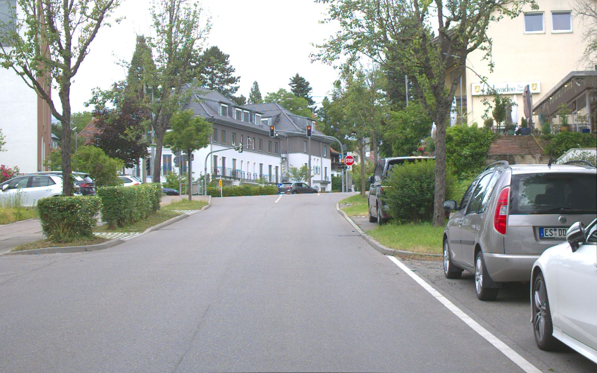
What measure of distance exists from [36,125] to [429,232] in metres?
35.8

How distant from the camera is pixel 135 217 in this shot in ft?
97.8

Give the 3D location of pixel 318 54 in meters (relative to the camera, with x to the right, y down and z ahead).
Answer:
(0.52, -2.95, 24.74)

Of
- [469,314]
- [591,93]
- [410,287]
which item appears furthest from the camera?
[591,93]

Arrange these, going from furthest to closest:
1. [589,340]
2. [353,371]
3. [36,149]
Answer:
[36,149] → [353,371] → [589,340]

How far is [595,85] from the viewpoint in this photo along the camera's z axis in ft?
144

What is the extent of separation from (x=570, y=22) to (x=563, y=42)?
4.73ft

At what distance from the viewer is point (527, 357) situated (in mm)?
8903

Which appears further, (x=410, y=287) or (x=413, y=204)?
(x=413, y=204)

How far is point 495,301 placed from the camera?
12.4 metres

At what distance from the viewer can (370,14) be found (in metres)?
21.3

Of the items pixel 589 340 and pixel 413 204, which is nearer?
pixel 589 340

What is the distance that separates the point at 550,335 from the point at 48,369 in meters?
4.13

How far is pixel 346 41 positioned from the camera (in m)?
24.6

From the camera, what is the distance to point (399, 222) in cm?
2526

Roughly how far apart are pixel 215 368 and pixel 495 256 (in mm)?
4957

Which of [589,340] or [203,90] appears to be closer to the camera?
[589,340]

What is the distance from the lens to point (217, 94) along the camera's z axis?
37.4 metres

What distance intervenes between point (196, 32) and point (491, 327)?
28359mm

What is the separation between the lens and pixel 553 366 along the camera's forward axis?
8.49m

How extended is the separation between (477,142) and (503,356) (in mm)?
32650

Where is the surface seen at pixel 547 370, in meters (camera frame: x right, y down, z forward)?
(1.96, 1.46, 8.32)

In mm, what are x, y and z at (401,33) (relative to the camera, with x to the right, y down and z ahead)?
(2223, -3141, 22558)
